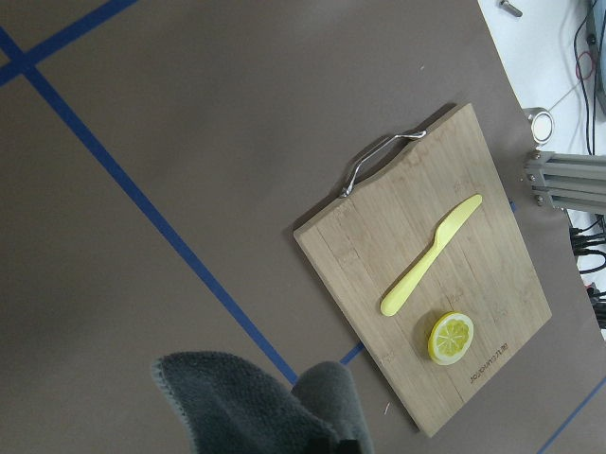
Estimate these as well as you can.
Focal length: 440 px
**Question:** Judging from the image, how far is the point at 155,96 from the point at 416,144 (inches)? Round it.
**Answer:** 10 inches.

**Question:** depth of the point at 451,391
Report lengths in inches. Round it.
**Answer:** 21 inches.

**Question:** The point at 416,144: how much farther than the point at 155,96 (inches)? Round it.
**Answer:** 4 inches.

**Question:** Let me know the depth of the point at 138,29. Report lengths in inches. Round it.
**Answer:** 13 inches.

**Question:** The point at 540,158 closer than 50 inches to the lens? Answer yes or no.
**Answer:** Yes.

